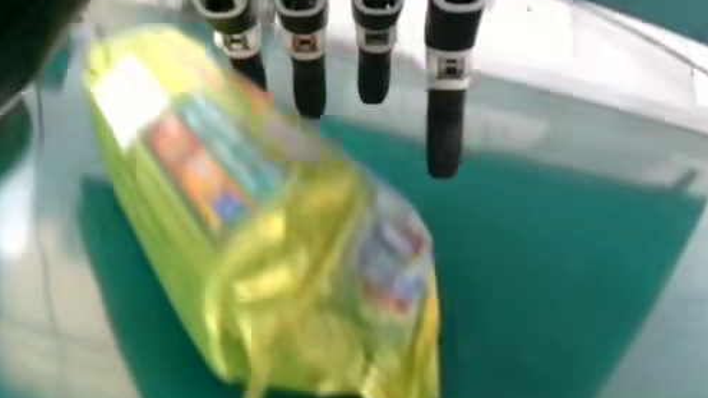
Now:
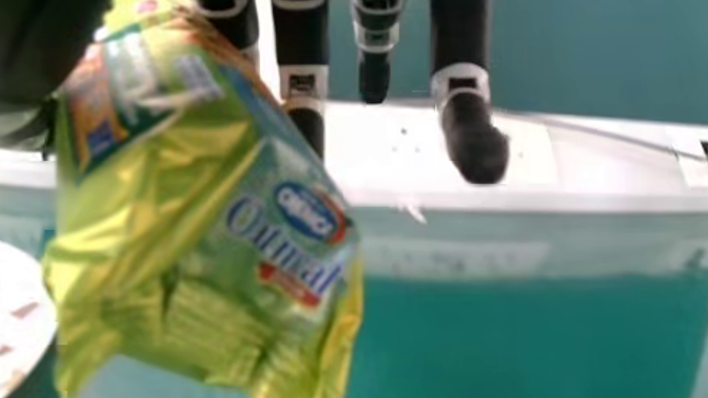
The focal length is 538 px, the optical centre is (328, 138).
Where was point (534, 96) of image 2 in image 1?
out of view
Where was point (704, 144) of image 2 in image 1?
out of view
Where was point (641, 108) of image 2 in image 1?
[667, 15]
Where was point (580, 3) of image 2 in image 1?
out of view
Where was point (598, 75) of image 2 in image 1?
out of view
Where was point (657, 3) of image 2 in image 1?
out of view
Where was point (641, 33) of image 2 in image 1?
out of view
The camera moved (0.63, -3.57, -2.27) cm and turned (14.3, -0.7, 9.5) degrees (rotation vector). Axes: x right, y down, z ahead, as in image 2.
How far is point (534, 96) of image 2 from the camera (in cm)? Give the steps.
Same point in image 1: out of view, so can't triangulate
Depth by eye ≈ 64.7 cm
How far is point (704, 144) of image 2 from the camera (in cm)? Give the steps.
Same point in image 1: out of view, so can't triangulate
Depth by eye ≈ 63.1 cm
